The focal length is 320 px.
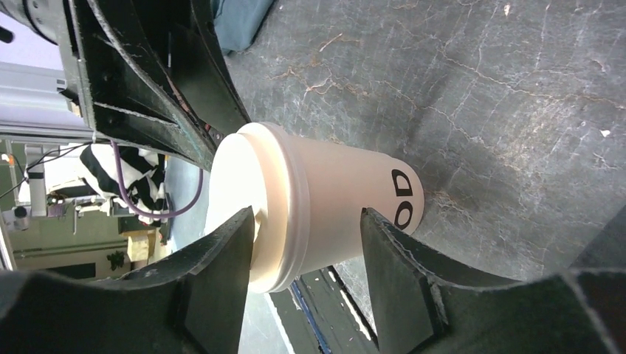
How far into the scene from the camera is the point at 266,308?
39.2 cm

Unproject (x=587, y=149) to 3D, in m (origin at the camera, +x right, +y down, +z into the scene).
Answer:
(0.122, -0.013, 0.140)

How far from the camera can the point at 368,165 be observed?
0.184m

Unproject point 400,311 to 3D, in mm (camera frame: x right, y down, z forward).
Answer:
(24, 36, 86)

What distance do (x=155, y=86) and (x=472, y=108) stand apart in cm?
17.8

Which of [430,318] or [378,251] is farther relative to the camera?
[378,251]

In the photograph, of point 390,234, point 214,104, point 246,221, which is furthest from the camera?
point 214,104

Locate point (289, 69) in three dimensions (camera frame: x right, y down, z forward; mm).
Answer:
(-25, -120, 354)

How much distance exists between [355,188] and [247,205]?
56mm

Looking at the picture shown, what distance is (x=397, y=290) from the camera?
0.293 feet

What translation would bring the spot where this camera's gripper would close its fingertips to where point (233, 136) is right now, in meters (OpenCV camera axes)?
(-0.038, -0.038, 0.011)

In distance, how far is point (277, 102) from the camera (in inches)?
14.77

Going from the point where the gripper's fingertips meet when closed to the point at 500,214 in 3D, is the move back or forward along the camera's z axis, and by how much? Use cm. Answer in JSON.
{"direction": "forward", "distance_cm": 2.0}

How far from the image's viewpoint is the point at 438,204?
0.660 feet

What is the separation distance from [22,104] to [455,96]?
2.839ft

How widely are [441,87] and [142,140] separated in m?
0.191

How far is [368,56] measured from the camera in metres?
0.252

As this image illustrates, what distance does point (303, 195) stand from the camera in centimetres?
14.0

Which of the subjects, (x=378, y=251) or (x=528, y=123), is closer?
(x=378, y=251)

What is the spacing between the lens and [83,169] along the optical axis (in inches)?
38.60

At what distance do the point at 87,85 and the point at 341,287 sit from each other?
23.5 cm

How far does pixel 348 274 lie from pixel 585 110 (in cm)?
19.6

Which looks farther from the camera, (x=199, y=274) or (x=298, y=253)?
(x=298, y=253)

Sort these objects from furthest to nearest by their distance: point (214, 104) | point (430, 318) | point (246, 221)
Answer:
point (214, 104), point (246, 221), point (430, 318)

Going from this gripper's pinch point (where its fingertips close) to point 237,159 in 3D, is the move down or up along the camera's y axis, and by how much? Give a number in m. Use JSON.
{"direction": "up", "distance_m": 0.026}

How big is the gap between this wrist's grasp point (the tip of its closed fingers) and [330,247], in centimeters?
2.1

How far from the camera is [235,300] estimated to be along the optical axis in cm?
10.9
